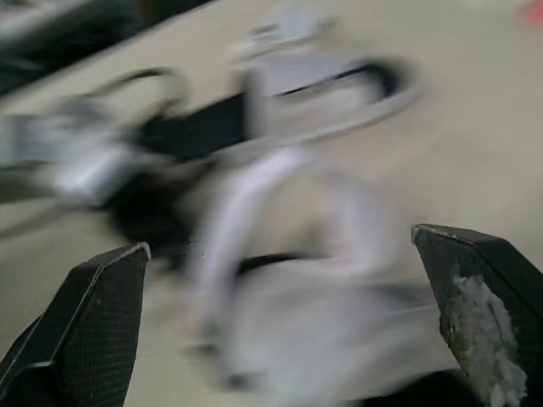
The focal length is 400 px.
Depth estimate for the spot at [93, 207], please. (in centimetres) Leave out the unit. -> 23.2
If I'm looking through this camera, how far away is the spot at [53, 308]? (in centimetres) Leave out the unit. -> 6.6
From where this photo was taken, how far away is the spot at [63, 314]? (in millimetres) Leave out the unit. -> 64
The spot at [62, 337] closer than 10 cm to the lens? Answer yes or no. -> Yes
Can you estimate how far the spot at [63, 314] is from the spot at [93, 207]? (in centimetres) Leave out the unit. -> 18.3
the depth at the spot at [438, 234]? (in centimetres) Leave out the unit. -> 9.2
